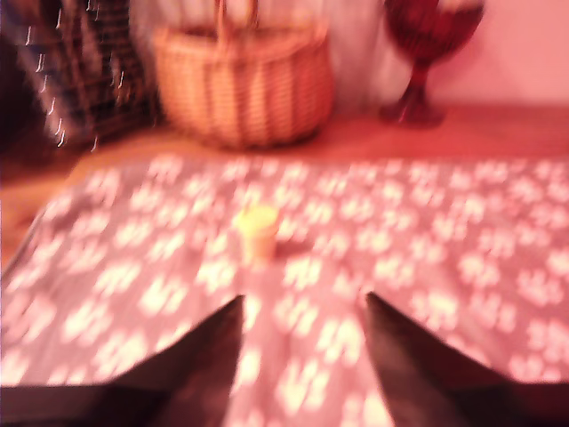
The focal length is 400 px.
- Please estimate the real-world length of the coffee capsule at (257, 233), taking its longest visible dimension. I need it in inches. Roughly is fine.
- Approx. 2 inches.
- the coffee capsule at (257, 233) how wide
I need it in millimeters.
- Approx. 28 millimeters.
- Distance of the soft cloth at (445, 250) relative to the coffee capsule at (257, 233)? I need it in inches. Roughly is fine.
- Approx. 7 inches.
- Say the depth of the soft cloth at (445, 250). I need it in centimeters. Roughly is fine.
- Approx. 35 centimeters.
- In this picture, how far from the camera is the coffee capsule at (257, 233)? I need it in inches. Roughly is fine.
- Approx. 12 inches.
